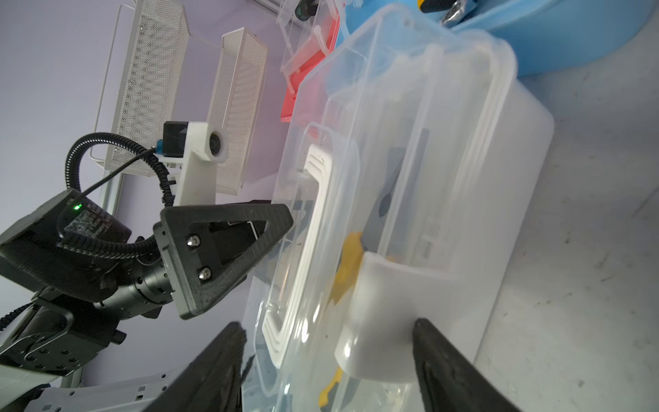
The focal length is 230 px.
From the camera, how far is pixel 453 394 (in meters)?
0.07

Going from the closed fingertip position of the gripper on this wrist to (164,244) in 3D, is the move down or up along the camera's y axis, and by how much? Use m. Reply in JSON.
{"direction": "up", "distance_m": 0.024}

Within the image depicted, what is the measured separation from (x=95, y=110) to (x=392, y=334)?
0.72 metres

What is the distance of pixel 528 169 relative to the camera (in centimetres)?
13.6

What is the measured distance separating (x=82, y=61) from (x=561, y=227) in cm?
80.9

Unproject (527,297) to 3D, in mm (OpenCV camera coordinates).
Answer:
(121, 53, 138)

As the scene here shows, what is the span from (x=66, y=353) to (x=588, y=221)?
392 millimetres

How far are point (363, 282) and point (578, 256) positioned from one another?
0.12 meters

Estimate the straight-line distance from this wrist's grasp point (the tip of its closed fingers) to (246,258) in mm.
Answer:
86

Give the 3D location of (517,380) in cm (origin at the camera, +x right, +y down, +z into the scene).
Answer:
(11.2, 9.7, 13.4)

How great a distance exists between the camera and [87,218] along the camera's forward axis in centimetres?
18.4

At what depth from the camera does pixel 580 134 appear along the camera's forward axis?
13.0cm

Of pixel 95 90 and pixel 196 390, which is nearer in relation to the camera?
pixel 196 390

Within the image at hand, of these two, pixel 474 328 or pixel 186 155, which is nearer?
pixel 474 328

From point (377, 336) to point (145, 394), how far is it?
0.43m

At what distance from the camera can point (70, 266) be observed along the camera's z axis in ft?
0.57

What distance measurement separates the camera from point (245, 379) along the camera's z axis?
171 mm

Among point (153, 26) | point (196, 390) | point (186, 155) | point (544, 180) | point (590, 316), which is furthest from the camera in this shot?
point (153, 26)

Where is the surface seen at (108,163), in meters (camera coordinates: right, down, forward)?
(-0.401, -0.068, 0.428)

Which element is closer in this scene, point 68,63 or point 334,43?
point 334,43

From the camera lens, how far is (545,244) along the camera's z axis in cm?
13.5

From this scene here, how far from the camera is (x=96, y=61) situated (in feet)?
1.66

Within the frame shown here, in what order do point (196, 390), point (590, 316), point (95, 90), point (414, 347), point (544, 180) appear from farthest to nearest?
point (95, 90), point (544, 180), point (590, 316), point (414, 347), point (196, 390)

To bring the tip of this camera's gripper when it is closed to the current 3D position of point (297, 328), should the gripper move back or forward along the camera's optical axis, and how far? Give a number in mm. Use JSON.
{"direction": "forward", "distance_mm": 21}

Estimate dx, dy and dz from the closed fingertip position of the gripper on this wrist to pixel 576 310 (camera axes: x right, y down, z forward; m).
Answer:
(0.129, 0.001, 0.024)

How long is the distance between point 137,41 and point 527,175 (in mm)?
638

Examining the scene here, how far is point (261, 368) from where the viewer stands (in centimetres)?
15.7
